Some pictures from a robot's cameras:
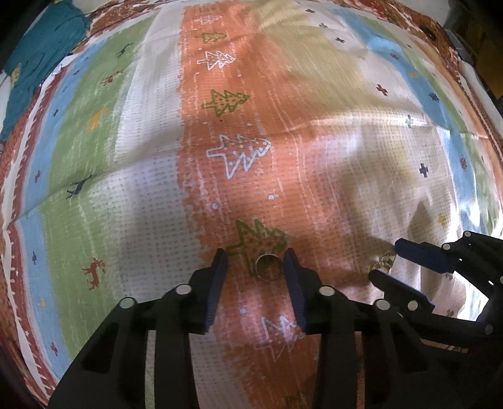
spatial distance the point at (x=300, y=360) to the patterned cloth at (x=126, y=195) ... 0.177 m
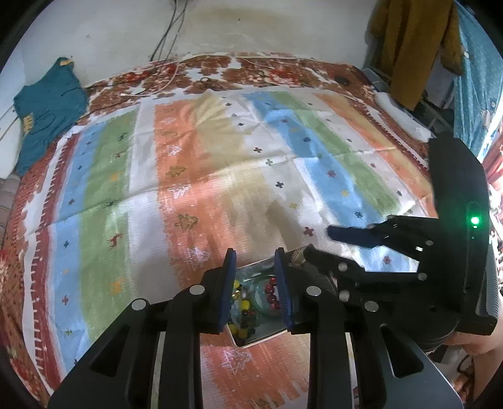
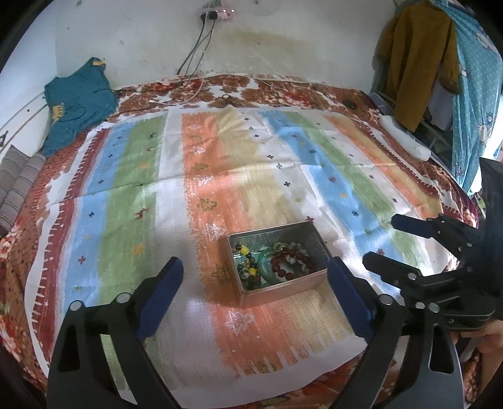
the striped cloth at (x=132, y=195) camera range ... 0.357 m
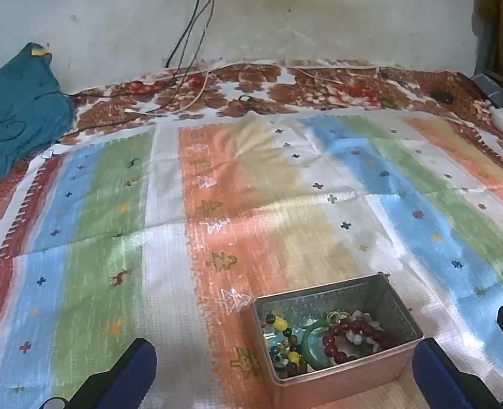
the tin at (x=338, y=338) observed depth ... 0.299 m
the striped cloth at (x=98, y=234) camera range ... 0.452 m
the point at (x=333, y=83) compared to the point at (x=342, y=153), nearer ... the point at (x=342, y=153)
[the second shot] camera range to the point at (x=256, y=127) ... 0.489 m
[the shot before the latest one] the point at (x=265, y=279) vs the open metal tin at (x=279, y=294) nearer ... the open metal tin at (x=279, y=294)
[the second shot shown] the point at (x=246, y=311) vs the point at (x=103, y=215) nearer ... the point at (x=246, y=311)
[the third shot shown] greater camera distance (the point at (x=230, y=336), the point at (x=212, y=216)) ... the point at (x=212, y=216)
